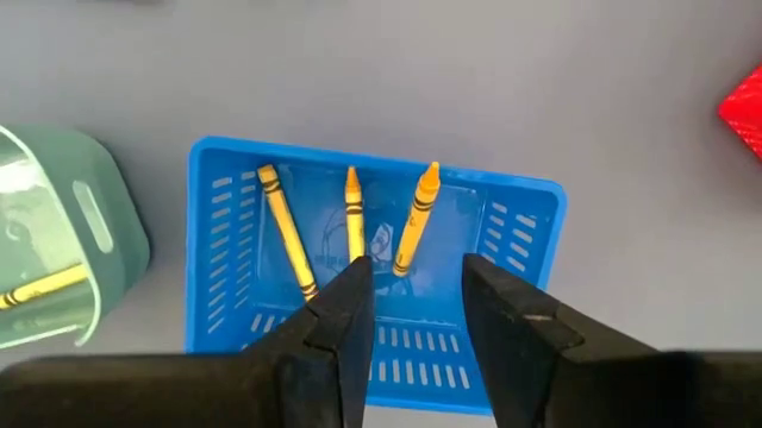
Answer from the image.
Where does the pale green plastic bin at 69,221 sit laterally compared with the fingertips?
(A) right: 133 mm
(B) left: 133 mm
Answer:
(B) left: 133 mm
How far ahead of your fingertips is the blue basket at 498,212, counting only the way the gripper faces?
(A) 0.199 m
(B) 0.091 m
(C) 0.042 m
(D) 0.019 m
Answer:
(B) 0.091 m
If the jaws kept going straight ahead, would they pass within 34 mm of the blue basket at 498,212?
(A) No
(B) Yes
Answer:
(A) No
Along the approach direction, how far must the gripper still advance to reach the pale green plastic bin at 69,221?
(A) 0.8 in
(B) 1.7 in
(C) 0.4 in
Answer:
(B) 1.7 in
